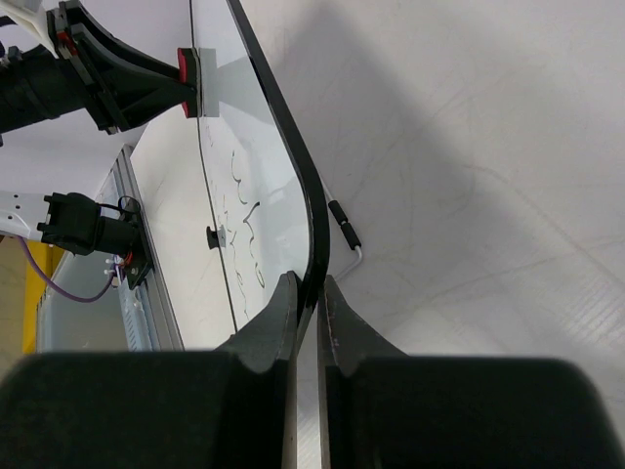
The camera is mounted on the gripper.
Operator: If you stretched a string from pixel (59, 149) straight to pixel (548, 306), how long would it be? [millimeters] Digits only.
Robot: 954
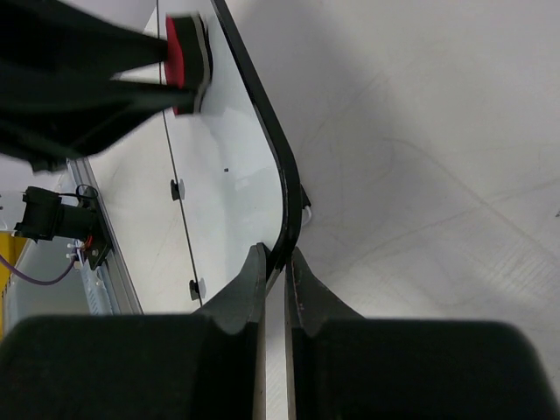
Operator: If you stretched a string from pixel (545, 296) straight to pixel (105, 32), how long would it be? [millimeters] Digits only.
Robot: 298
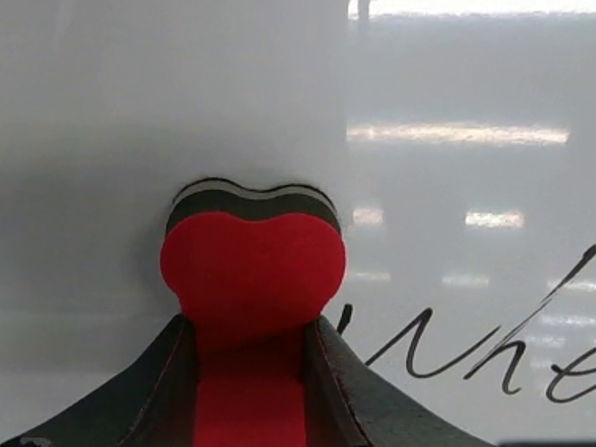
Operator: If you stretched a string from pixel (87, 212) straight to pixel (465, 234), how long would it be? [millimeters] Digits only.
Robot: 97
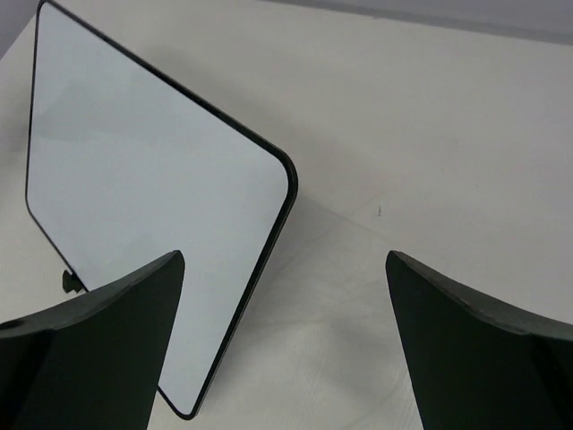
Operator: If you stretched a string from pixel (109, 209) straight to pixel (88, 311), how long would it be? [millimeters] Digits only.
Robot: 333
